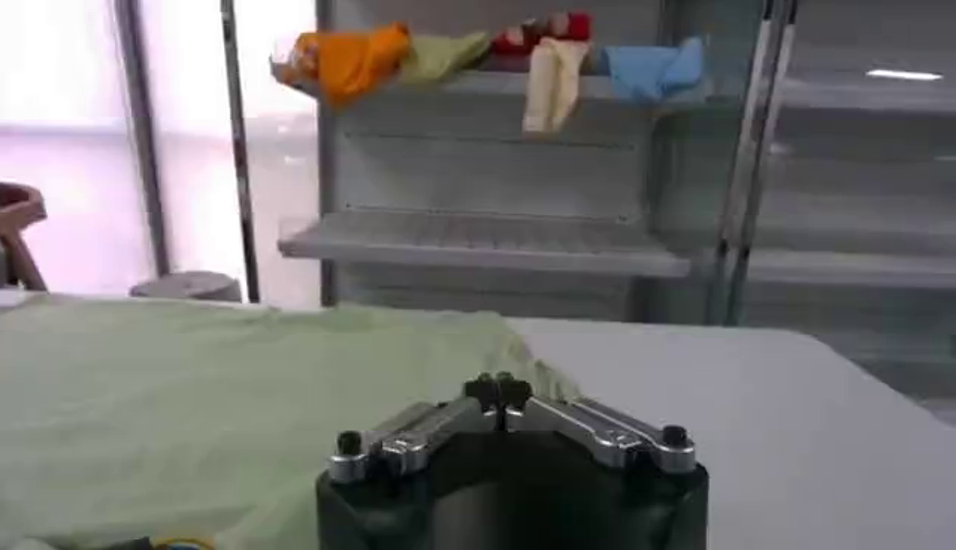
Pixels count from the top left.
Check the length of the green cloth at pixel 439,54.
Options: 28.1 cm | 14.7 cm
14.7 cm
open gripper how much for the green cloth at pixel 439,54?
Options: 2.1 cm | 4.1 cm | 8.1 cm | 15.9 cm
8.1 cm
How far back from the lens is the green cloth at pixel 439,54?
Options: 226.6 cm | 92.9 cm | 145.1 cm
92.9 cm
